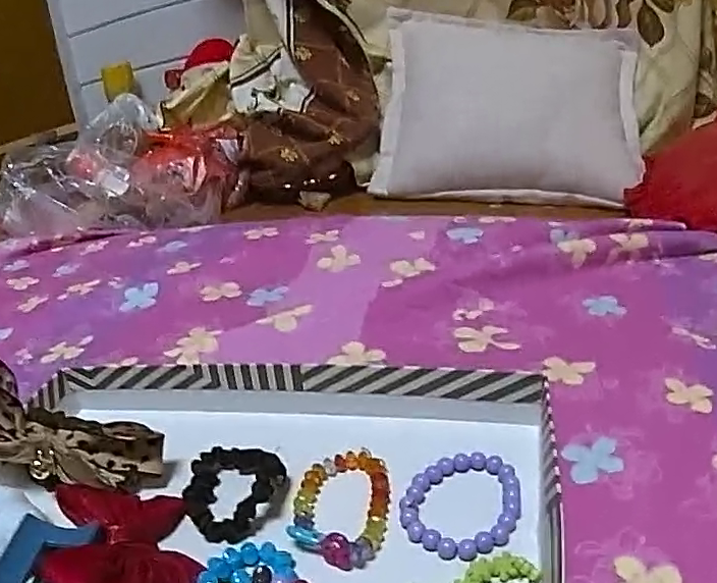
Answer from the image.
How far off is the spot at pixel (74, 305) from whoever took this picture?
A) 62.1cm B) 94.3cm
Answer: A
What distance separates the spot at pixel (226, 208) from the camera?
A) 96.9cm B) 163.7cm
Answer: A
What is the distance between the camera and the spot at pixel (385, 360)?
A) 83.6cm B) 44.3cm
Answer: B
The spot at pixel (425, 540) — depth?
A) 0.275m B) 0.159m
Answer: A
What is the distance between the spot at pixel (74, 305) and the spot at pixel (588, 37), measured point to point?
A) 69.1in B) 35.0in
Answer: B
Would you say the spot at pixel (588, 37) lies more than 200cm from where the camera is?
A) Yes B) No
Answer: B
